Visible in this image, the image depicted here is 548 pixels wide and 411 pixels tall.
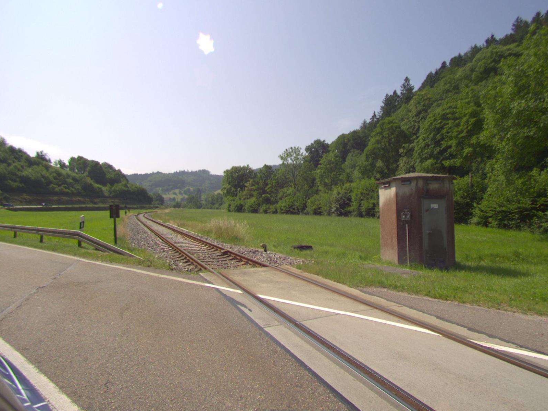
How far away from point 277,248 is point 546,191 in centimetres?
2012

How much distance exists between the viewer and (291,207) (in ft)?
254

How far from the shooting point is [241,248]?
1500cm

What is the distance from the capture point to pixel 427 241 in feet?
28.7

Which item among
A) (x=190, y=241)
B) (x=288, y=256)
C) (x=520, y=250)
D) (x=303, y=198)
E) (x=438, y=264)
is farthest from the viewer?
(x=303, y=198)

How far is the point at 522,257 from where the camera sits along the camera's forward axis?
14.0m

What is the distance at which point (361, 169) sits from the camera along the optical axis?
49531 millimetres

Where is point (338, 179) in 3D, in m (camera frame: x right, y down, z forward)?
(13.58, -5.34, 70.97)

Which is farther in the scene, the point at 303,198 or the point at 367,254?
the point at 303,198

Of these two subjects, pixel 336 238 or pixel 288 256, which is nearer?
pixel 288 256

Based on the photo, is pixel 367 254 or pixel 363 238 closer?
pixel 367 254

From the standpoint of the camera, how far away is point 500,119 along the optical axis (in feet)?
64.4

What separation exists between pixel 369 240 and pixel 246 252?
9.96m

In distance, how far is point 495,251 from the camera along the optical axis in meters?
14.5

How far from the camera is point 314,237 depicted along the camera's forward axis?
23.3 m

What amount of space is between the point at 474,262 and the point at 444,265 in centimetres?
211

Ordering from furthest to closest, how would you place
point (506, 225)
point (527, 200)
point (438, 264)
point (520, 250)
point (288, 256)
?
1. point (506, 225)
2. point (527, 200)
3. point (520, 250)
4. point (288, 256)
5. point (438, 264)

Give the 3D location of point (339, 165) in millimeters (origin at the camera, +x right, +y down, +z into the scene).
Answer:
(13964, -8341, 72357)

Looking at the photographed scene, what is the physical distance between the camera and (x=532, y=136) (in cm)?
1917

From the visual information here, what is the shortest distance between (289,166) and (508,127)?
61929mm

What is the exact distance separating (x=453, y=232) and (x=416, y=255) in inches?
45.8

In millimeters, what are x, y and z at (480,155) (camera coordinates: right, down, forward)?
(18355, -4308, 29892)

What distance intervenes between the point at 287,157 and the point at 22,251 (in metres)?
69.4
